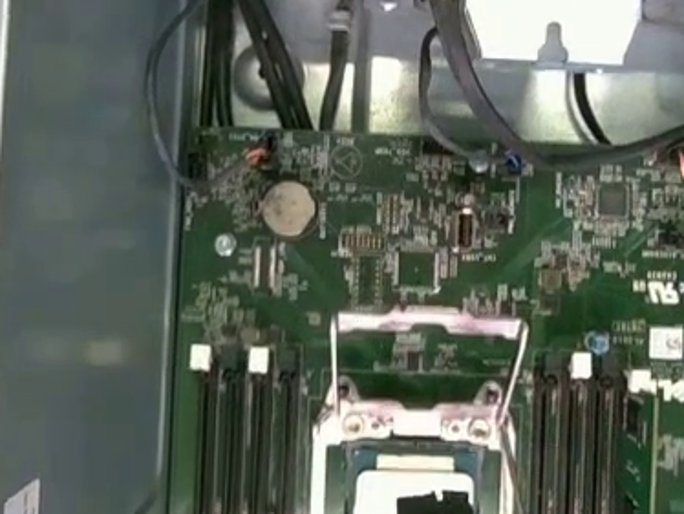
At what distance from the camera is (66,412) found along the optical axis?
18.7cm

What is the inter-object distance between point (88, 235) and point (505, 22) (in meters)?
0.12

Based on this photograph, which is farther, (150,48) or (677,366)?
(677,366)

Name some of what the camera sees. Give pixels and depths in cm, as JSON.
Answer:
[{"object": "metal load plate", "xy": [427, 350], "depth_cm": 27.3}, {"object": "socket", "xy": [427, 417], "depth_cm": 26.6}]

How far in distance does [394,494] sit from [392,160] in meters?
0.12

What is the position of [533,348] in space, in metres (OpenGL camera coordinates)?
(0.072, -0.034, -0.271)

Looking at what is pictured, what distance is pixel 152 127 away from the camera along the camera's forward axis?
0.24 metres

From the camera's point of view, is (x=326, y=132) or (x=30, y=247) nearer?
(x=30, y=247)

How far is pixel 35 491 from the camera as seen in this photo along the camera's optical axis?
173 mm

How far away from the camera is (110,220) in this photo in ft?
0.68

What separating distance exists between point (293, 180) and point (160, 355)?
8.0 cm

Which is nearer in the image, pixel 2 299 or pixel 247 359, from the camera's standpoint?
pixel 2 299

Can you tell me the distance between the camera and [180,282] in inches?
10.91

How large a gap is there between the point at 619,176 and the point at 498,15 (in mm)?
107

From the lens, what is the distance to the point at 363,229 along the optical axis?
0.27 meters

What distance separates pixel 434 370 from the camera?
273mm

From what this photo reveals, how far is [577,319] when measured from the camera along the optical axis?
0.887 feet

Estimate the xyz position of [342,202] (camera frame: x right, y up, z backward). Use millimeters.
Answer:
(1, 21, -274)
